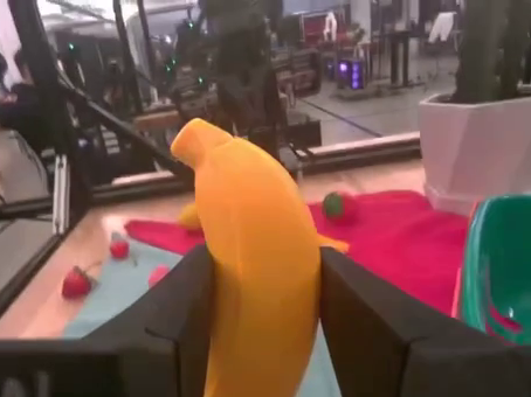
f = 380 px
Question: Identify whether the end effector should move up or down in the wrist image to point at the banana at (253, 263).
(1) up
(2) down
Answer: (1)

